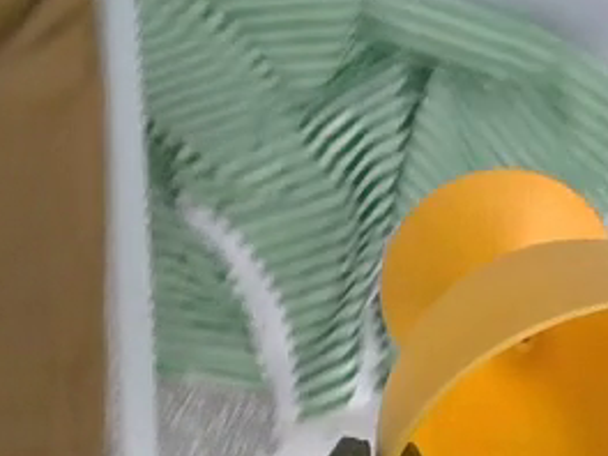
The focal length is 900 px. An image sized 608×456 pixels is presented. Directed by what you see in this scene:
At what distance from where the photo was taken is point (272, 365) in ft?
1.56

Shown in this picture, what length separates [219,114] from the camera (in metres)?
0.51

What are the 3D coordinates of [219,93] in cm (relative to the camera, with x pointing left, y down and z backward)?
(4.5, -7.2, -51.2)

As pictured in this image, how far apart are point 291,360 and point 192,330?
0.06m

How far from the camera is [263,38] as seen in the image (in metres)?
0.52

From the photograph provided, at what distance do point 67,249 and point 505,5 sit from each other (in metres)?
0.28

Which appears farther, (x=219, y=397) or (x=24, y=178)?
(x=219, y=397)

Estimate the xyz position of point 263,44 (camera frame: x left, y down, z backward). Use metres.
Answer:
(0.021, -0.101, -0.523)

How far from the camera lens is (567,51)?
518 millimetres

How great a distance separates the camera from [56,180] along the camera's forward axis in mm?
432

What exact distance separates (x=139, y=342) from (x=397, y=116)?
0.21 metres

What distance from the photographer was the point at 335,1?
0.51 m

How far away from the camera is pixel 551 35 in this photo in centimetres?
51.8

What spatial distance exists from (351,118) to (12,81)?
17.6cm

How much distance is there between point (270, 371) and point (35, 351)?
0.399 feet

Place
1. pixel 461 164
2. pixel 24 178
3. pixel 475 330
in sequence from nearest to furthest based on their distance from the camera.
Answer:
pixel 475 330 < pixel 24 178 < pixel 461 164

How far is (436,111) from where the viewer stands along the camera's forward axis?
1.715ft

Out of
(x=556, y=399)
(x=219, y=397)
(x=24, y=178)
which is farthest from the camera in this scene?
(x=219, y=397)

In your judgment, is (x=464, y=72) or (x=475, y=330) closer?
(x=475, y=330)

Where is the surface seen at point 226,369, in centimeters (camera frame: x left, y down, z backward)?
(4.1, 7.6, -47.9)

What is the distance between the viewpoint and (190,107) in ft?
1.67

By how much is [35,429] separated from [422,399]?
312 mm

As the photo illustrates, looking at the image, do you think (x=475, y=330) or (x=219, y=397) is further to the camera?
(x=219, y=397)
